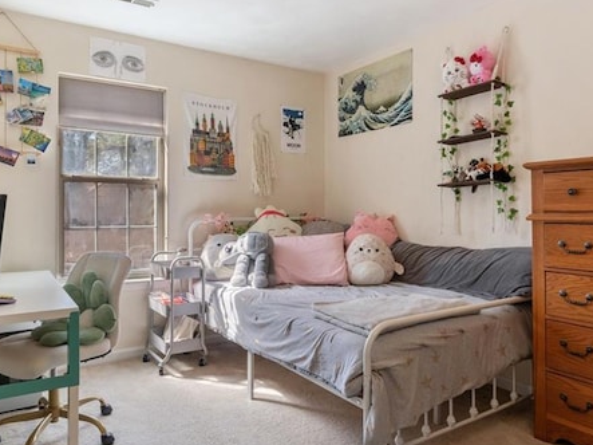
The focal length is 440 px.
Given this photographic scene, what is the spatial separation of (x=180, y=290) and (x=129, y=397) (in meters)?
0.99

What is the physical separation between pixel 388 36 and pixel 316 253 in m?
1.76

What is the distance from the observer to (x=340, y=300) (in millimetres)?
2379

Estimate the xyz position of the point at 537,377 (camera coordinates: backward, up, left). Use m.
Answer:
(-2.24, -0.74, -1.14)

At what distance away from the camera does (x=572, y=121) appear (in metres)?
2.63

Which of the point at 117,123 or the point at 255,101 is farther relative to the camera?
the point at 255,101

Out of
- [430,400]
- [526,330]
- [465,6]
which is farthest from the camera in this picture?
[465,6]

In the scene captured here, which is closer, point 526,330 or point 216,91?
point 526,330

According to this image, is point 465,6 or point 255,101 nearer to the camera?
point 465,6

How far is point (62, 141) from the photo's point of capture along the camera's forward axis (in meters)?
3.04

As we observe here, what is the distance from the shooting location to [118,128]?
3.25 metres

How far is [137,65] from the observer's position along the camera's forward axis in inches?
130

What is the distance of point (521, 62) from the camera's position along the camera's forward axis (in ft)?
9.29

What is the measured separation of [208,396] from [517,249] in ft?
6.67

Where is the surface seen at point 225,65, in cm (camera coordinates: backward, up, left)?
(-373, 135, 62)

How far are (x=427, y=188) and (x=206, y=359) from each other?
2.09m

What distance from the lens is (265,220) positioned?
3576 mm

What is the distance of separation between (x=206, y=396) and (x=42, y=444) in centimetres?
91

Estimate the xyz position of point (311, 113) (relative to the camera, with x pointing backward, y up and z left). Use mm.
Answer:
(-4257, 1050, -132)

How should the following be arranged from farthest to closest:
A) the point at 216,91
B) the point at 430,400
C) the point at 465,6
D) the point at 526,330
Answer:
the point at 216,91
the point at 465,6
the point at 526,330
the point at 430,400

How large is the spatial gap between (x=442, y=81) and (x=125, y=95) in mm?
2359

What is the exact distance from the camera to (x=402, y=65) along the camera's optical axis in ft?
11.6

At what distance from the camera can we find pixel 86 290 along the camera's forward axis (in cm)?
226
